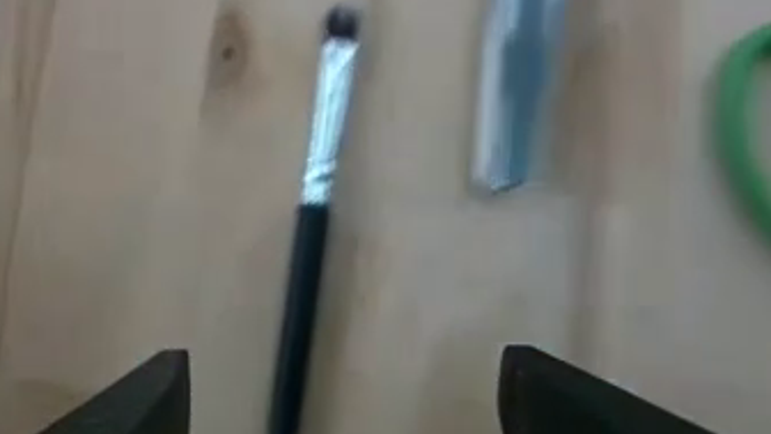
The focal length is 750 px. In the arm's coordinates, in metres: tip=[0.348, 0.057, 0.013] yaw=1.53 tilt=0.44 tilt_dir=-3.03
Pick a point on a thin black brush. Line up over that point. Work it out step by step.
Thin black brush: pixel (315, 219)
Spot straight below the gripper: (343, 365)
Offset right in the picture ≈ -0.005 m
Offset up in the picture ≈ 0.027 m
Picture right, in the arm's axes = (cos(yaw), sin(yaw)) = (cos(1.53), sin(1.53)) = (0.041, 0.999)
Picture up, in the arm's axes = (-sin(yaw), cos(yaw)) = (-0.999, 0.041)
Move = offset right * picture right + offset up * picture up = -0.005 * (0.041, 0.999) + 0.027 * (-0.999, 0.041) = (-0.027, -0.004) m
New position = tip + move = (0.348, 0.057) + (-0.027, -0.004) = (0.321, 0.053) m
Distance to move = sqrt((-0.027)^2 + (-0.004)^2) = 0.027 m
Already lined up (within 0.02 m)? 0.027 >= 0.02, so no
